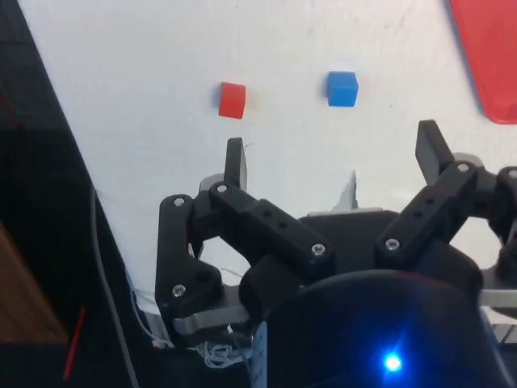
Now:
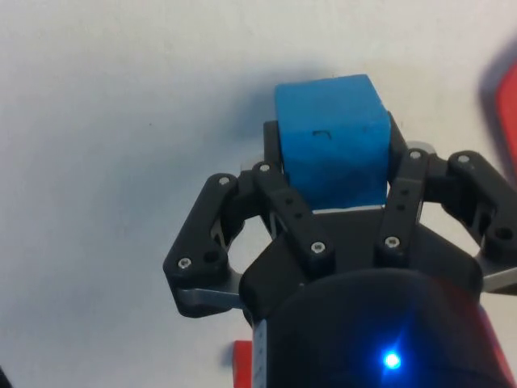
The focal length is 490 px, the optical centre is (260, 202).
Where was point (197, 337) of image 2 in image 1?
[193, 73]
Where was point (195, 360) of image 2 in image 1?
[192, 95]
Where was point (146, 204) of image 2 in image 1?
out of view
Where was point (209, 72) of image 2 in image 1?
out of view
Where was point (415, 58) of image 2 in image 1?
out of view
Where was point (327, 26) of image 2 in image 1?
out of view
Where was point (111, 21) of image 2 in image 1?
out of view
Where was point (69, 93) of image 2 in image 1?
out of view
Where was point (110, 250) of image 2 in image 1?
out of view
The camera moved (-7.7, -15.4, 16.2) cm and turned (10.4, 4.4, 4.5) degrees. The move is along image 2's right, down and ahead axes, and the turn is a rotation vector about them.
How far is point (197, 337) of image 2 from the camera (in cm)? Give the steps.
Same point in image 1: (193, 73)
Lens distortion: small
Corrected for the turn = (193, 73) rotated by (-10.4, -4.4, -4.5) degrees = (150, 171)
Parallax in y = 171 - 337 = -166 px
Pixels from centre = 171 - 202 = -31 px
Depth = (focal length * move down - pixels from centre * move ahead) / parallax = (490 * (-15.4) - (-31) * 16.2) / (-166) = (-7546 - (-502.2)) / (-166) = -7043.8 / (-166) = 42.4 cm
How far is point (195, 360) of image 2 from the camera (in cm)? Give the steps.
Same point in image 1: (192, 95)
Lens distortion: small
Corrected for the turn = (192, 95) rotated by (-10.4, -4.4, -4.5) degrees = (150, 192)
Parallax in y = 192 - 360 = -168 px
Pixels from centre = 192 - 202 = -10 px
Depth = (focal length * move down - pixels from centre * move ahead) / parallax = (490 * (-15.4) - (-10) * 16.2) / (-168) = (-7546 - (-162)) / (-168) = -7384 / (-168) = 44.0 cm
